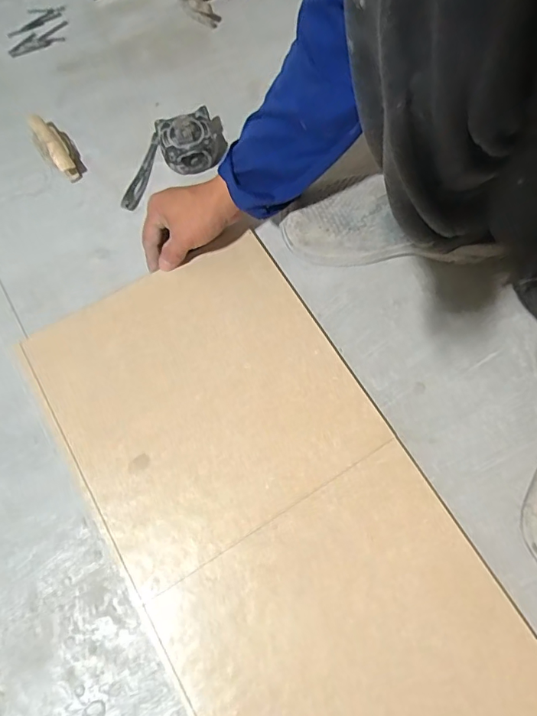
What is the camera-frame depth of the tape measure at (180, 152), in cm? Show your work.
Opposite edges: (120, 202), (227, 145)
Actual size across the view ≈ 15.1 cm
Apparent size = √((227 - 120)² + (202 - 145)²) = 121 px
Focal length ≈ 460 px
Depth = focal length × actual size / apparent size = 460 × 15.1 / 121 = 57.4 cm
